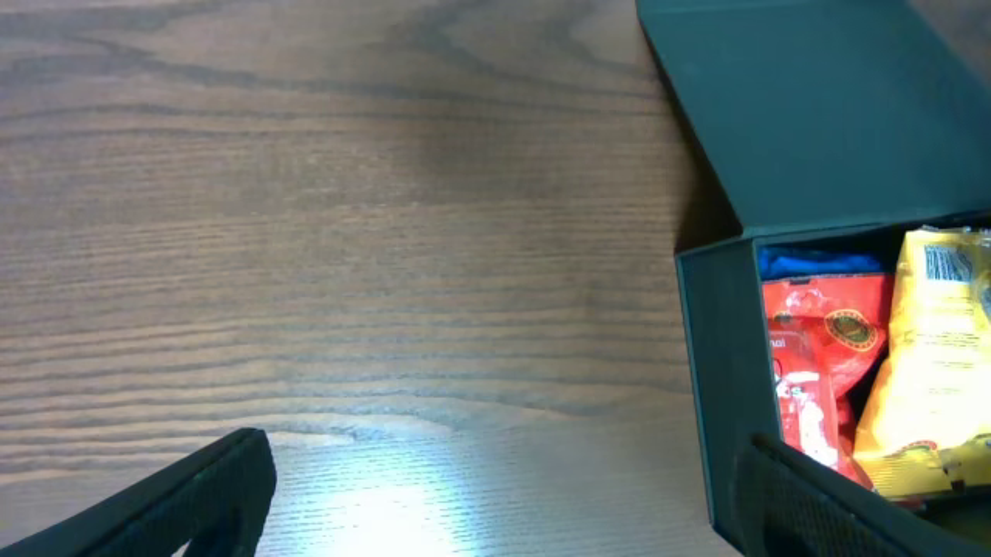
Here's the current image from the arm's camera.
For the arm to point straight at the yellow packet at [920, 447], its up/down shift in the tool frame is 0.143 meters down.
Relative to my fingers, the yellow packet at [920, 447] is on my right.
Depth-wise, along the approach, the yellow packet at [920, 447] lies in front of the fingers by 0.147 meters.
